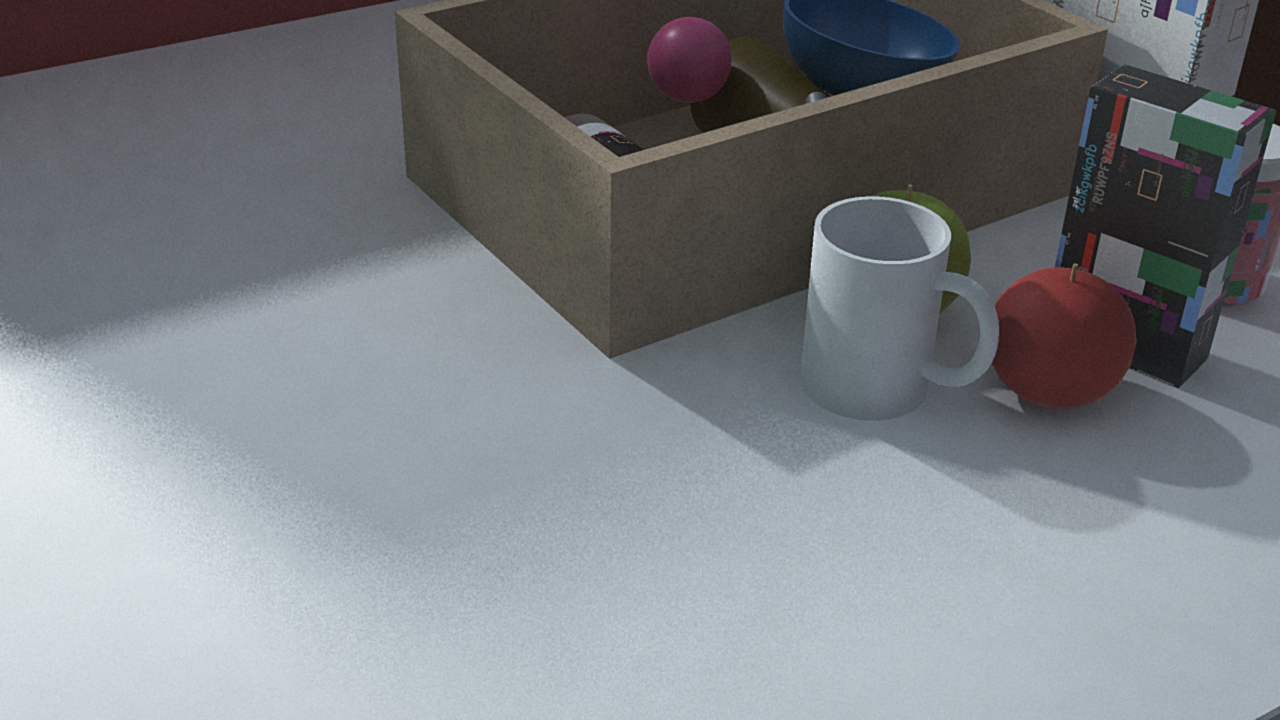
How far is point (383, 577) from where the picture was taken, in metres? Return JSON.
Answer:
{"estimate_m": 0.74}
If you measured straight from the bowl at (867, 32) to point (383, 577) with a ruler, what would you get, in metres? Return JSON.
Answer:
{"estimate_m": 0.57}
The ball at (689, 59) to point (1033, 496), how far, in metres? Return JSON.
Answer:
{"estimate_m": 0.38}
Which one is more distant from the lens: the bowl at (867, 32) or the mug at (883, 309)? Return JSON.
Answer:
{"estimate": "bowl"}
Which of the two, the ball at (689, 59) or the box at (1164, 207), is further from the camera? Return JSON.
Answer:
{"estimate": "ball"}
